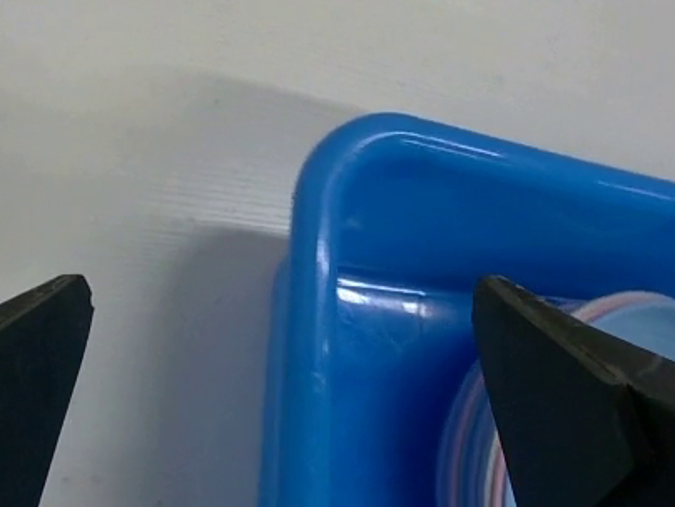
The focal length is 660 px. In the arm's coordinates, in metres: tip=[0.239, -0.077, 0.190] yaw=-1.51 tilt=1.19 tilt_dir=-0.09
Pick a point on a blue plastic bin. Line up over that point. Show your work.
Blue plastic bin: pixel (413, 206)
Where the gripper would land: (164, 348)
Offset right in the picture ≈ 0.095 m
Offset up in the picture ≈ 0.058 m
Picture right, in the arm's axes = (cos(yaw), sin(yaw)) = (cos(-1.51), sin(-1.51)) = (0.061, -0.998)
Picture up, in the arm's axes = (-sin(yaw), cos(yaw)) = (0.998, 0.061)
Move = offset right × picture right + offset up × picture up = 0.095 × (0.061, -0.998) + 0.058 × (0.998, 0.061) = (0.064, -0.091) m
Goal = tip + move = (0.239, -0.077) + (0.064, -0.091) = (0.303, -0.168) m
Distance to move = √(0.064² + (-0.091)²) = 0.111 m
Already lined up (within 0.02 m)? 0.111 ≥ 0.02, so no
